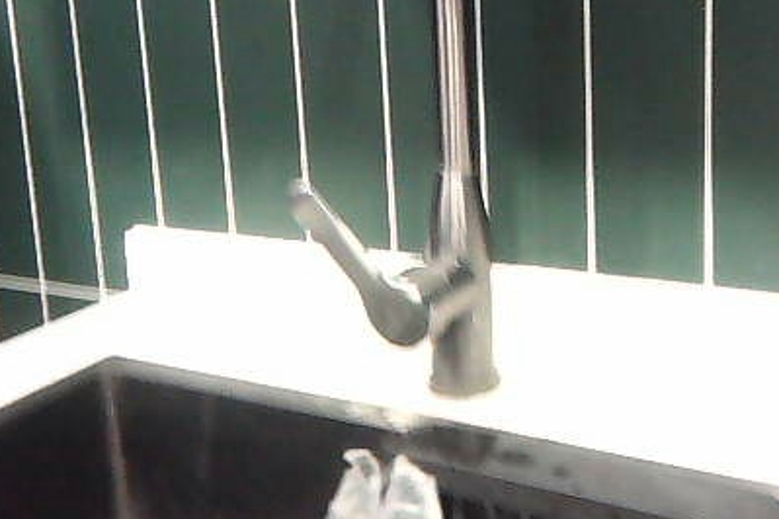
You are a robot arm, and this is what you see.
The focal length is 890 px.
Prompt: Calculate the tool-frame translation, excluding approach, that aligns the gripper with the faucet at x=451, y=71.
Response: Left by 8 millimetres, down by 153 millimetres.

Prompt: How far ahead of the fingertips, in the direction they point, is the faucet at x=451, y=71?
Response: 408 millimetres.

